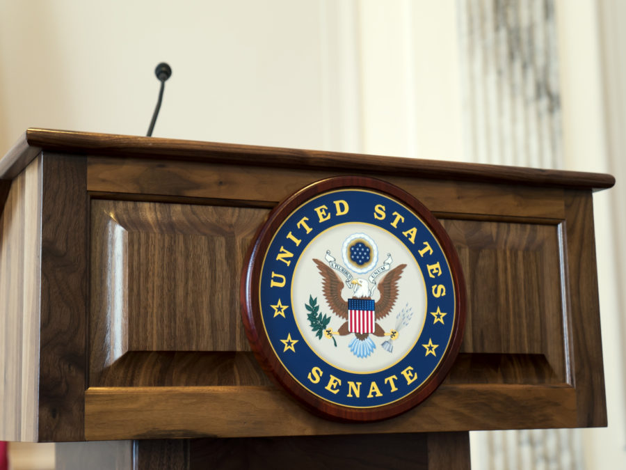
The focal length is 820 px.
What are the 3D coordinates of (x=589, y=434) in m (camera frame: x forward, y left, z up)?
(3.24, -1.09, -0.78)

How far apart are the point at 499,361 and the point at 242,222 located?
0.50 meters

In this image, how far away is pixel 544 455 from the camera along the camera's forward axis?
3.10 m

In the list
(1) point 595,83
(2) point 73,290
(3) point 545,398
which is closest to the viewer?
(2) point 73,290

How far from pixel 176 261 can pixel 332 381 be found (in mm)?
286

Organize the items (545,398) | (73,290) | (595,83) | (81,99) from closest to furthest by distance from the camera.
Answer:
(73,290) → (545,398) → (81,99) → (595,83)

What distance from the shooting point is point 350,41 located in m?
3.43

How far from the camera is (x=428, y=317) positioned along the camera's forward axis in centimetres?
127

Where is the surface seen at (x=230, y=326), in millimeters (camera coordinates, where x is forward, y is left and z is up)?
(1169, 118, -130)

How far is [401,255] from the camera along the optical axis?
4.17ft

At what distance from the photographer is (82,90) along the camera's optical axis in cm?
295

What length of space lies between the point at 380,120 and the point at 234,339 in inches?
93.3

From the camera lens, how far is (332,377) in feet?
3.91

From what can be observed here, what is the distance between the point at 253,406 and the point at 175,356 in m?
0.13

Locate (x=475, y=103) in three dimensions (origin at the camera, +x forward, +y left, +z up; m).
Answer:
(3.34, -0.66, 0.53)

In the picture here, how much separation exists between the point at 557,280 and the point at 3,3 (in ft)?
7.49

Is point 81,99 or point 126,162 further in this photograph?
point 81,99

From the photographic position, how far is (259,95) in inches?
128

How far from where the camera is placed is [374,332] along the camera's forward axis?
123cm

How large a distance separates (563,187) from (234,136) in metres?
1.87

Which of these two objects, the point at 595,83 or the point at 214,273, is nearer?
the point at 214,273

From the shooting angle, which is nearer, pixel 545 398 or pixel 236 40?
pixel 545 398

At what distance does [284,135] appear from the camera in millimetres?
3264
